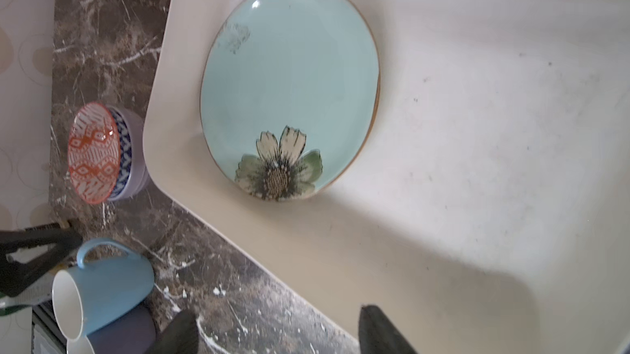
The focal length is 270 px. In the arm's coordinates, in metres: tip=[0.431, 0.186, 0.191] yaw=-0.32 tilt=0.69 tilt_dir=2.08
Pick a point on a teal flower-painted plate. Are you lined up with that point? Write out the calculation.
Teal flower-painted plate: pixel (290, 86)
Spot straight below the gripper: (378, 223)
Error right in the picture ≈ -0.088 m
Error up in the picture ≈ 0.125 m
Picture right, in the arm's axes = (cos(yaw), sin(yaw)) = (cos(-0.32), sin(-0.32)) = (0.949, -0.315)
Picture up, in the arm's axes = (-sin(yaw), cos(yaw)) = (0.315, 0.949)
Move = error right * picture right + error up * picture up = -0.088 * (0.949, -0.315) + 0.125 * (0.315, 0.949) = (-0.044, 0.146) m
Target = tip + move = (0.431, 0.186) + (-0.044, 0.146) = (0.387, 0.332) m
Length of the move = sqrt((-0.044)^2 + 0.146^2) = 0.152 m
Lined up (within 0.02 m)? 0.152 >= 0.02, so no
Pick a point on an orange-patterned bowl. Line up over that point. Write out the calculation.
Orange-patterned bowl: pixel (100, 153)
Spot straight below the gripper: (378, 223)
Error right in the picture ≈ -0.366 m
Error up in the picture ≈ 0.062 m
Picture right, in the arm's axes = (cos(yaw), sin(yaw)) = (cos(-0.32), sin(-0.32)) = (0.949, -0.315)
Picture up, in the arm's axes = (-sin(yaw), cos(yaw)) = (0.315, 0.949)
Move = error right * picture right + error up * picture up = -0.366 * (0.949, -0.315) + 0.062 * (0.315, 0.949) = (-0.328, 0.174) m
Target = tip + move = (0.431, 0.186) + (-0.328, 0.174) = (0.103, 0.360) m
Length of the move = sqrt((-0.328)^2 + 0.174^2) = 0.371 m
Lined up before moving (within 0.02 m)? 0.371 >= 0.02, so no
